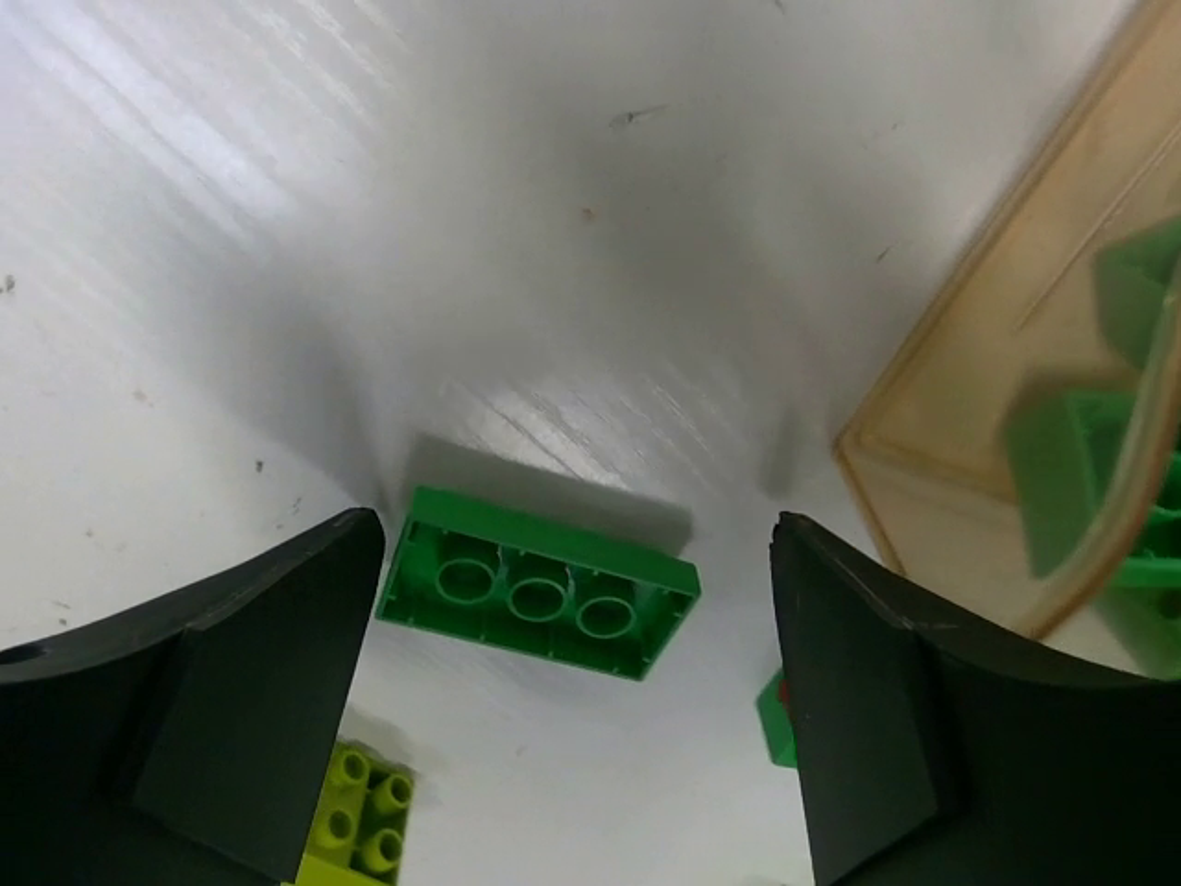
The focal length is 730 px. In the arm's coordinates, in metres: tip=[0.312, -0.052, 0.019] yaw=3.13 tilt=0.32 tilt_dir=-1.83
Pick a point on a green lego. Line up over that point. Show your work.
Green lego: pixel (486, 573)
Where the gripper would land: (560, 521)
Error right in the picture ≈ -0.016 m
Error up in the picture ≈ -0.013 m
Picture right, in the arm's axes = (cos(yaw), sin(yaw)) = (cos(3.13), sin(3.13)) = (-1.000, 0.012)
Picture up, in the arm's axes = (-sin(yaw), cos(yaw)) = (-0.012, -1.000)
Move = error right · picture right + error up · picture up = -0.016 · (-1.000, 0.012) + (-0.013) · (-0.012, -1.000) = (0.016, 0.013) m
Goal = tip + move = (0.312, -0.052) + (0.016, 0.013) = (0.328, -0.039) m
Distance to move = √(0.016² + 0.013²) = 0.021 m
Lined up before the move (within 0.02 m)? 0.021 ≥ 0.02, so no
